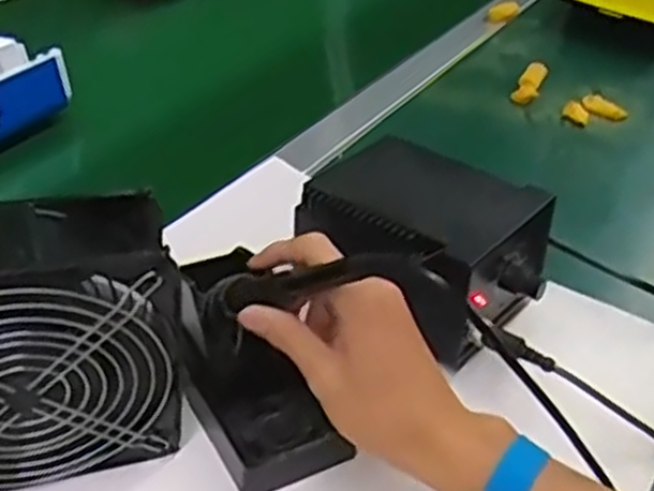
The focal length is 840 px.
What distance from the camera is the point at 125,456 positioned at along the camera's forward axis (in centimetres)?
46.1

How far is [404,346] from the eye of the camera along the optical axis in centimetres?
42.9

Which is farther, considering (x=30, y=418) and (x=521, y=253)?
(x=521, y=253)

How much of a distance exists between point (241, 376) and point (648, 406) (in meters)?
0.273

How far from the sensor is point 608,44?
1002 millimetres

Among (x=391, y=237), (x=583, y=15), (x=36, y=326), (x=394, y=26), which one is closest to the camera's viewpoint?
(x=36, y=326)

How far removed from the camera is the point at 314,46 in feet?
5.599

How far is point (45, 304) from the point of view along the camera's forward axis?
383 millimetres

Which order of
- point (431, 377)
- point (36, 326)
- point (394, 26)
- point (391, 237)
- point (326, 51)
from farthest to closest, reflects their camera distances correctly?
point (394, 26)
point (326, 51)
point (391, 237)
point (431, 377)
point (36, 326)

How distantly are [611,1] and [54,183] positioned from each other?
0.677 metres

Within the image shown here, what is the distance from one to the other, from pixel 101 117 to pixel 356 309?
1175mm

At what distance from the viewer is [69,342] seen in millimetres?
395

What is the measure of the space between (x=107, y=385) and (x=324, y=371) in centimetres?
10.6

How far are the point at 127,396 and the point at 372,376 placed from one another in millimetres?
123

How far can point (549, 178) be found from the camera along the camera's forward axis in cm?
85.0

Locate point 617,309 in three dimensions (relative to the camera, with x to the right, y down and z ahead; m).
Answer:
(0.213, 0.047, 0.603)

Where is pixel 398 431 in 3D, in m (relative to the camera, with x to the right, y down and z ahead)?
(0.036, 0.093, 0.418)

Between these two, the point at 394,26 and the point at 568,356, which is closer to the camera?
the point at 568,356

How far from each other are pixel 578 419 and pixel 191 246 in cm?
37.6

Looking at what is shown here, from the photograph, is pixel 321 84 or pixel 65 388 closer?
pixel 65 388

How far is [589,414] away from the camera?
507 millimetres

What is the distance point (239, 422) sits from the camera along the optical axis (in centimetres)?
49.4

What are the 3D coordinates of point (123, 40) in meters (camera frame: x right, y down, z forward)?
(-0.338, -0.343, 1.470)
